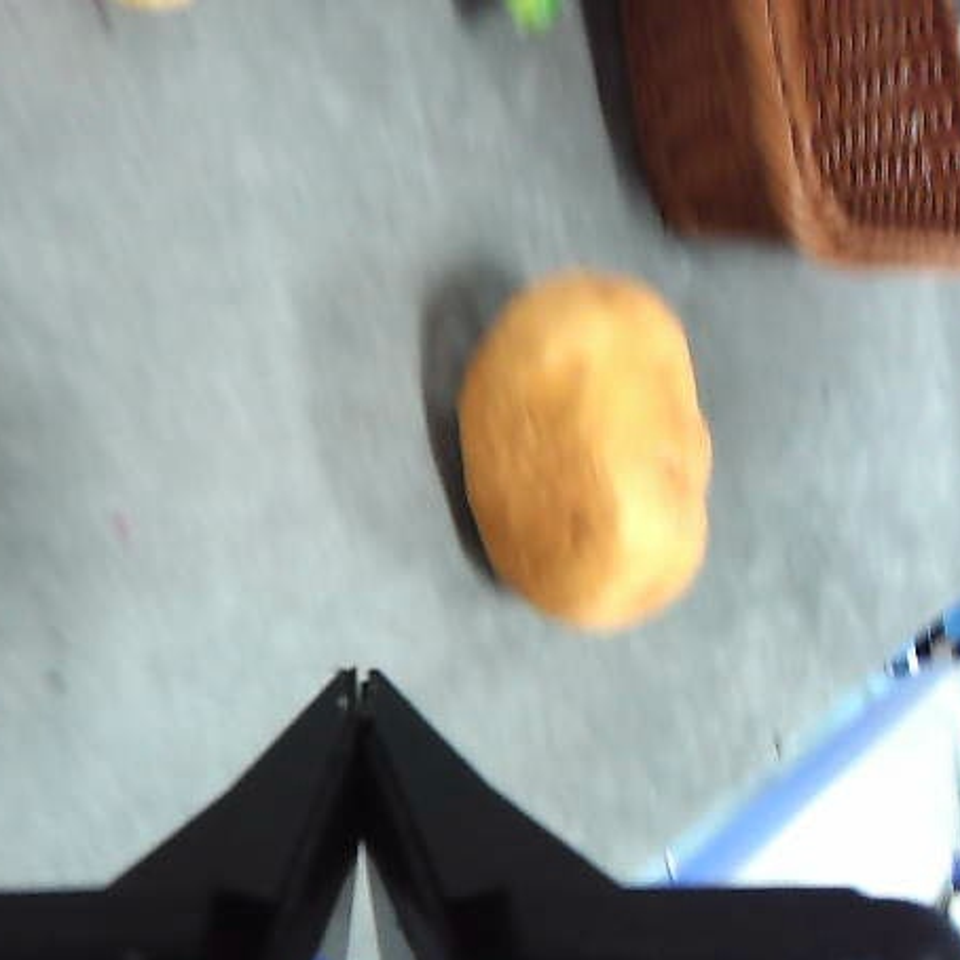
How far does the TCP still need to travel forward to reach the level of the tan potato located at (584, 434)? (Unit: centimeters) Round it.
9 cm
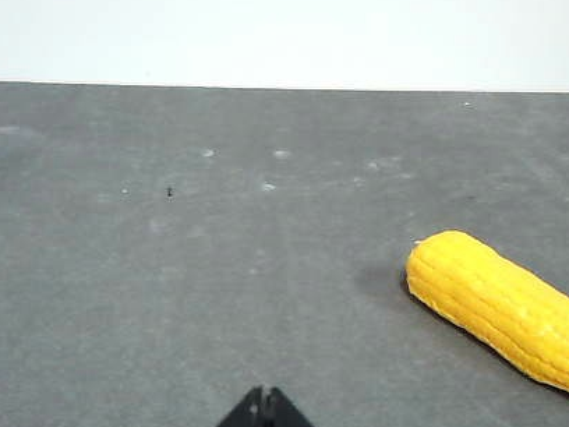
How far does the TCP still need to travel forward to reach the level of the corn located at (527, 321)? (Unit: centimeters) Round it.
17 cm
